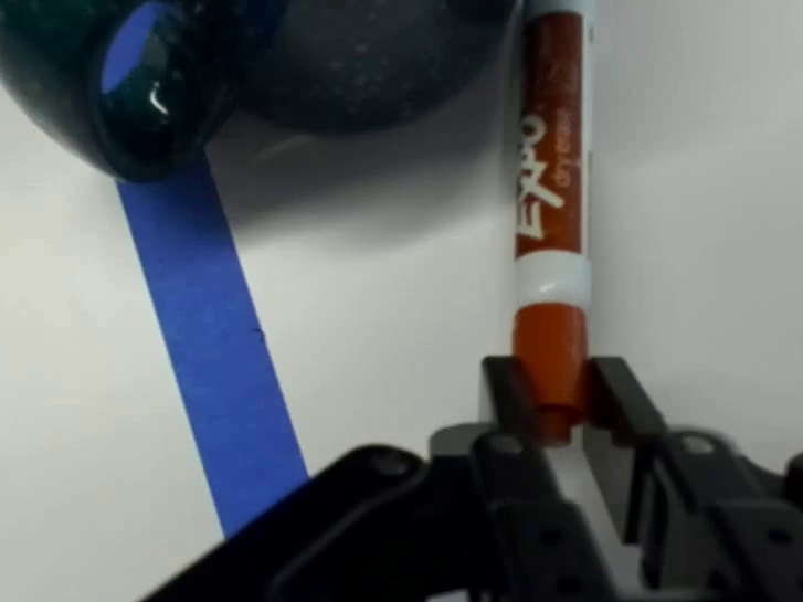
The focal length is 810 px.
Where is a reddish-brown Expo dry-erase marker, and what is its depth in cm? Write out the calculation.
Location: (553, 173)
Opposite edges: (516, 201), (587, 203)
Apparent span = sqrt((587 - 516)^2 + (203 - 201)^2) = 71 px
Physical span: about 1.6 cm
Depth = focal length * physical span / apparent span = 810 * 1.6 / 71 = 18.3 cm
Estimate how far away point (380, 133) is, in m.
0.210
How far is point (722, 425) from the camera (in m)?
0.206
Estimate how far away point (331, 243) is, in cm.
20.6
